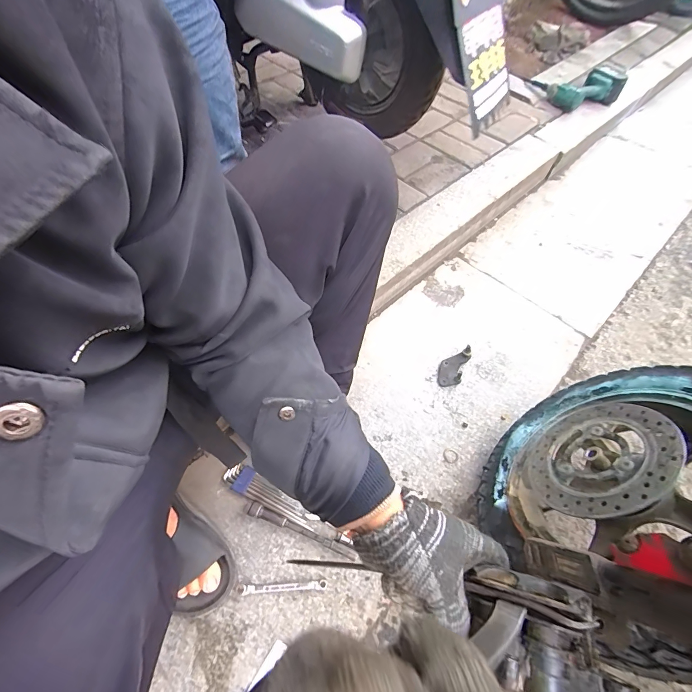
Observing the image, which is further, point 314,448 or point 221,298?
point 314,448

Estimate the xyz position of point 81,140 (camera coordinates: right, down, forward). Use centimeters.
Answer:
(-8.7, -6.7, 11.7)

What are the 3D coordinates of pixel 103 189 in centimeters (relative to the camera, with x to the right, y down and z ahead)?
(-10.0, -6.4, 14.6)

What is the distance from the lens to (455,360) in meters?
0.782

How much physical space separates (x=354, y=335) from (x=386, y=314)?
1.295 ft

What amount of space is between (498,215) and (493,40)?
450 millimetres

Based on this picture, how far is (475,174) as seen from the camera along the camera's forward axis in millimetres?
1026

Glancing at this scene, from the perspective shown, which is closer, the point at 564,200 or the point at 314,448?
the point at 314,448

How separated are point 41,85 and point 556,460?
59.8cm

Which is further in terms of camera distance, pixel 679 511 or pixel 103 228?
pixel 679 511

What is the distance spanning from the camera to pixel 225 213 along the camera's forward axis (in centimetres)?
22.0

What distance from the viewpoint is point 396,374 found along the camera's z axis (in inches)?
30.49

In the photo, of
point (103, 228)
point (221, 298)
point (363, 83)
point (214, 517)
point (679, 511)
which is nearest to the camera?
point (103, 228)

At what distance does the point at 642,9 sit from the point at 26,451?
2.675 metres

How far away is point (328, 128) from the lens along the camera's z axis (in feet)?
0.970

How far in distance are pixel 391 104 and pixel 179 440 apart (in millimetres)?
899

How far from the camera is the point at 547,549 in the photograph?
0.380 metres

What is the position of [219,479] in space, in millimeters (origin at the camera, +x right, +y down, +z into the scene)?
(-228, 242, 637)

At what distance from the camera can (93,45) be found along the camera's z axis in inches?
5.28

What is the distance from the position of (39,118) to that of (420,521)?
1.039 feet

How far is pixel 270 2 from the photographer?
0.746 m

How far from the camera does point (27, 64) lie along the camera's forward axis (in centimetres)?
11.0

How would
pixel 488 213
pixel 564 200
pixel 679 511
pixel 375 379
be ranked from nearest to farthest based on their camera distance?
pixel 679 511 → pixel 375 379 → pixel 488 213 → pixel 564 200
